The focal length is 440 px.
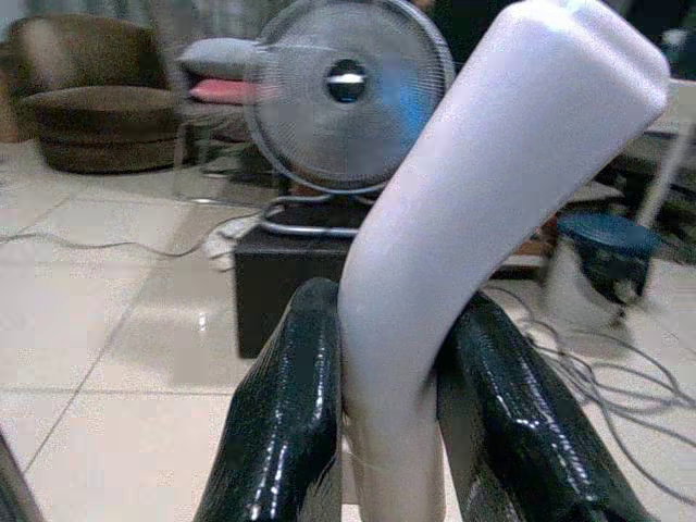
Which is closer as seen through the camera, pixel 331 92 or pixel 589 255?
pixel 331 92

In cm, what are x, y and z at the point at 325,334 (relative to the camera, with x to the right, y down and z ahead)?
(-0.4, 1.2, 6.9)

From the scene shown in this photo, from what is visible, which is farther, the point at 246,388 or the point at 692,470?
the point at 692,470

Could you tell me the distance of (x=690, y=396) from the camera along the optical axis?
102.4cm

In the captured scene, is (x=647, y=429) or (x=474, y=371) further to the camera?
(x=647, y=429)

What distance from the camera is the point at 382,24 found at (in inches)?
35.86

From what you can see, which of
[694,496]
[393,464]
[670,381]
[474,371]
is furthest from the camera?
[670,381]

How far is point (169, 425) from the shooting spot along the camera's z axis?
85.1 centimetres

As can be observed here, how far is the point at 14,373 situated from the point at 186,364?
0.35 m

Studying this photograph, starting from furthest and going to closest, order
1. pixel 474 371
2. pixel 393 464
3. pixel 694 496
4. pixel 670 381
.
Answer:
pixel 670 381, pixel 694 496, pixel 393 464, pixel 474 371

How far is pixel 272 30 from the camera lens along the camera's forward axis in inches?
36.14

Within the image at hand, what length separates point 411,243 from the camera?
73 mm

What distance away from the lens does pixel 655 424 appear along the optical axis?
0.94 m

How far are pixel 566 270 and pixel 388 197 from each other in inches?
49.57

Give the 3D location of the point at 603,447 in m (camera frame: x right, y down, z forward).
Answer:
(0.036, 0.027, 0.061)

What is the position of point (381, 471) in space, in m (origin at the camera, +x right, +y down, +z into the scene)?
(0.006, 0.043, 0.086)

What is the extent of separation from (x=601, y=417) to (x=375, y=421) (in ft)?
3.51

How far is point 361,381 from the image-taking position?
0.260 ft

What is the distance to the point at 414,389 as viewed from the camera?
0.08 m

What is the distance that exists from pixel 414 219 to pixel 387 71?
0.92 m

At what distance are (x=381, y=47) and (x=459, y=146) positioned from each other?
0.94m

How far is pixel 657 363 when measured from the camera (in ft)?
3.67
